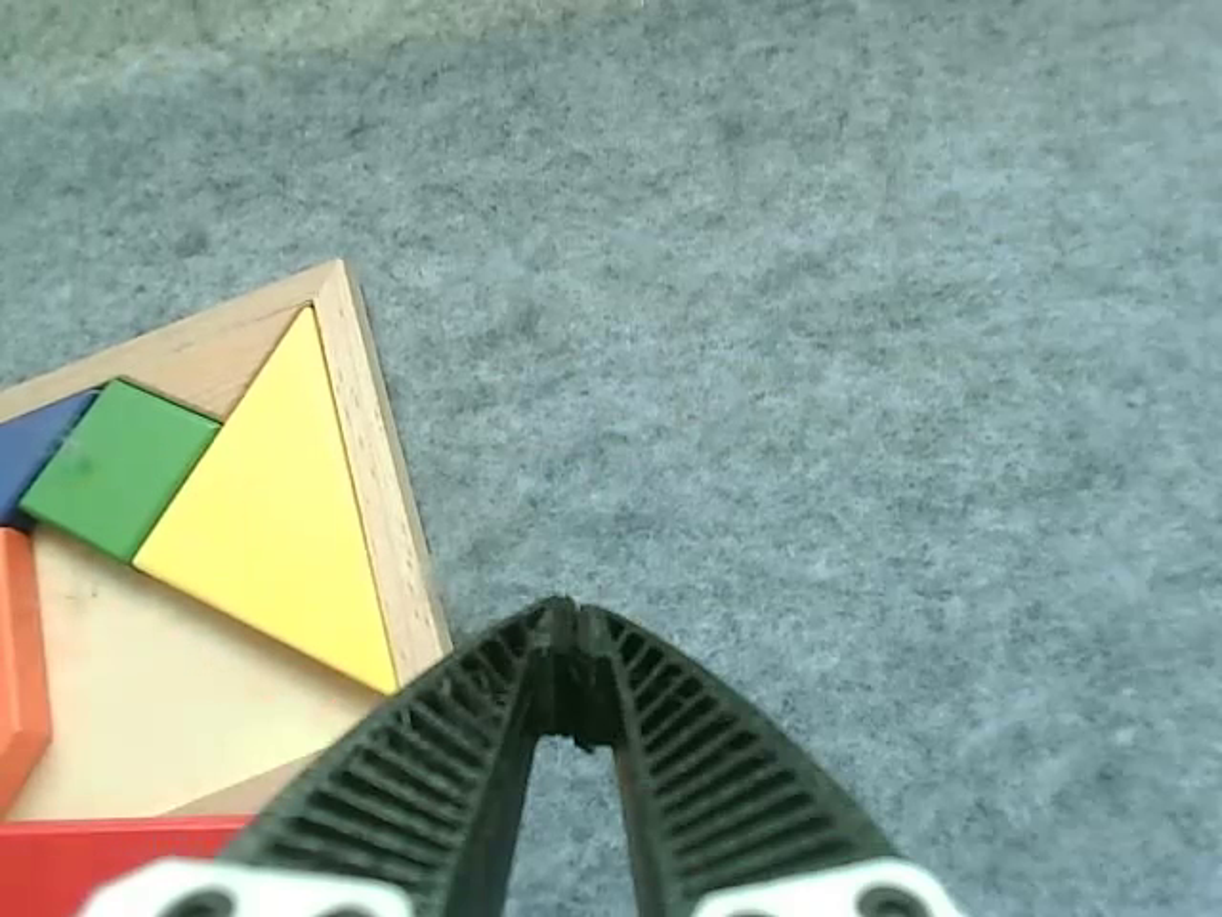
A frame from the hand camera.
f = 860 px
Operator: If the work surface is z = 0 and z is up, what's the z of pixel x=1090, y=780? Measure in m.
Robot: 0.000 m.
